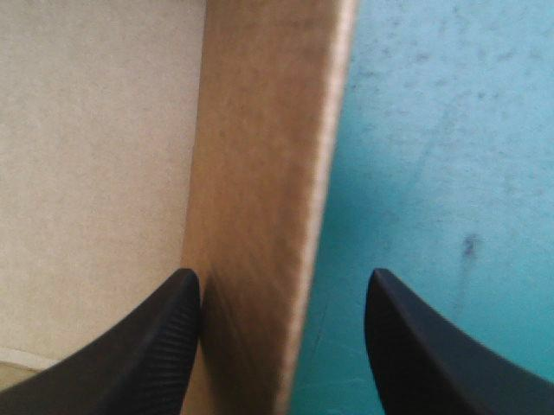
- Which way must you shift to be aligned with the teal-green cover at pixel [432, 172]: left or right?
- right
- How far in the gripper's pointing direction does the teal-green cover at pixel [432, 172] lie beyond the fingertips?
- 55 millimetres
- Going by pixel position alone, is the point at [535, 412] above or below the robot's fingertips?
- below
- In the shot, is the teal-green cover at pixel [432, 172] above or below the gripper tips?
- above
